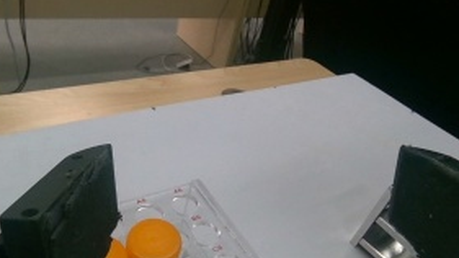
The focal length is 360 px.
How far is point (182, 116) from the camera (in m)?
0.42
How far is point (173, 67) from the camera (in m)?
2.01
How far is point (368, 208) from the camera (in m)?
0.36
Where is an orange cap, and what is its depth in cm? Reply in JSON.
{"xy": [152, 240], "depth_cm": 13.3}
